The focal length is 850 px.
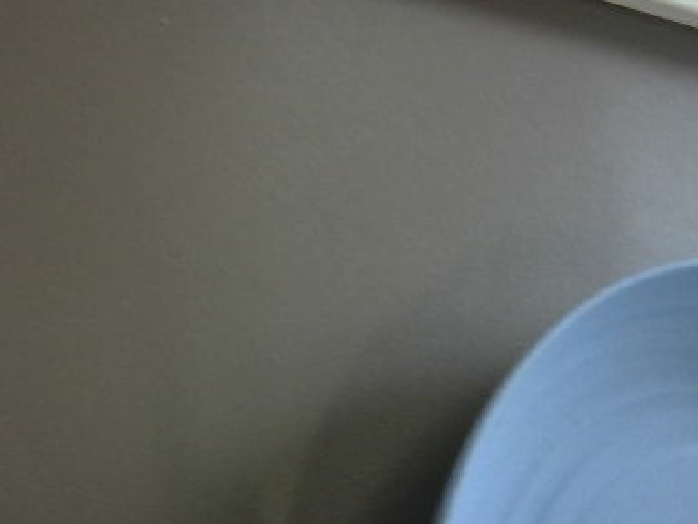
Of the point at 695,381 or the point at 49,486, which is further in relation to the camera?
the point at 695,381

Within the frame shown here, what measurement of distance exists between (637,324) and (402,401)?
0.061 m

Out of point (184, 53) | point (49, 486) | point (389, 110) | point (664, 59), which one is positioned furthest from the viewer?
point (664, 59)

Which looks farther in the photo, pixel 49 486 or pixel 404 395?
pixel 404 395

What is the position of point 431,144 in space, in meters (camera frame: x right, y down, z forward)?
(0.022, -0.032, 0.233)

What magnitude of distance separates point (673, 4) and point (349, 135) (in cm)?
12.8

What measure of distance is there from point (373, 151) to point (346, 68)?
0.97 inches

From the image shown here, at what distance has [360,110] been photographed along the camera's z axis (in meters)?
0.227

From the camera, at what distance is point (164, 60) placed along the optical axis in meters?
0.207

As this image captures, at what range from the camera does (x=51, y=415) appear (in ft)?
0.557

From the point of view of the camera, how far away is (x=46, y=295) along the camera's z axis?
0.177 meters

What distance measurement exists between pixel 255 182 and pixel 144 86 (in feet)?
0.115

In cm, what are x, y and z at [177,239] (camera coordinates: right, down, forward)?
(-4.0, -0.5, 19.4)

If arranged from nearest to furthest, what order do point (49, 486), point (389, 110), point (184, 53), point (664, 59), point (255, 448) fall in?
point (49, 486), point (255, 448), point (184, 53), point (389, 110), point (664, 59)

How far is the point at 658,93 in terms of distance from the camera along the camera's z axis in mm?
278

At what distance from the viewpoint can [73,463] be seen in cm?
16.9

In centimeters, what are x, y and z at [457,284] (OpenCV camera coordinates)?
(2.8, 0.6, 22.2)

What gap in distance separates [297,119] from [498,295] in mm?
70

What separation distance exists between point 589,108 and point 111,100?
14.4cm

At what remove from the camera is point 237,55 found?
0.709ft

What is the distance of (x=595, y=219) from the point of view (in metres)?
0.250

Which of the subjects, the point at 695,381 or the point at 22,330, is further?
the point at 695,381

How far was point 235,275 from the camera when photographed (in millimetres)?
197
